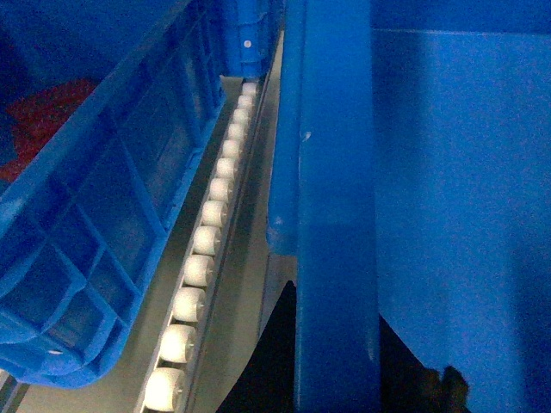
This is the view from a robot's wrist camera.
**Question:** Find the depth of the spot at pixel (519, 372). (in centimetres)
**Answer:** 20.6 centimetres

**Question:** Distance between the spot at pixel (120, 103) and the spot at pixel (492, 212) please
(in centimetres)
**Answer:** 26.5 centimetres

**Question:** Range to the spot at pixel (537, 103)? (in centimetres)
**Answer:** 25.7 centimetres

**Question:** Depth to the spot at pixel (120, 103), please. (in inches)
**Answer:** 9.7 inches

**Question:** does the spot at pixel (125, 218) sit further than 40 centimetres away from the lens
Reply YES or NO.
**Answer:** NO

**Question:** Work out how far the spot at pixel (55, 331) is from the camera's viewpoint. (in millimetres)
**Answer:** 210 millimetres

